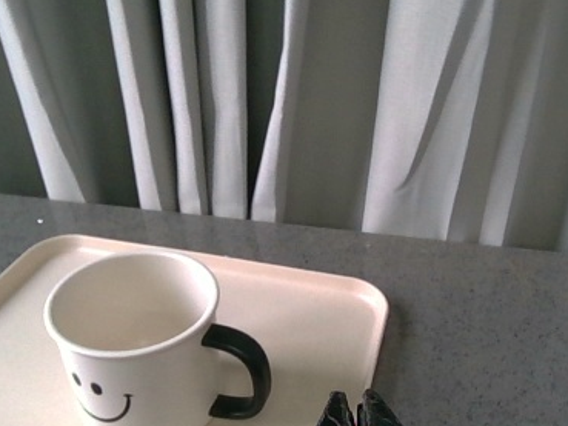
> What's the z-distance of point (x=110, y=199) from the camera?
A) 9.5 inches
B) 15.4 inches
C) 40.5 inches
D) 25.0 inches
D
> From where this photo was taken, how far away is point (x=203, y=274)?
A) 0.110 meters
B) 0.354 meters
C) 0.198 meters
B
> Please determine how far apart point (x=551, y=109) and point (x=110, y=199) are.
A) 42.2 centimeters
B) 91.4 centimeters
A
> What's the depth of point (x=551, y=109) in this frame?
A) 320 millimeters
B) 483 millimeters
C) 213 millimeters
B
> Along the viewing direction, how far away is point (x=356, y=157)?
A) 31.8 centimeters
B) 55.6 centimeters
B
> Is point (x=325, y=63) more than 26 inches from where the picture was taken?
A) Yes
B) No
B
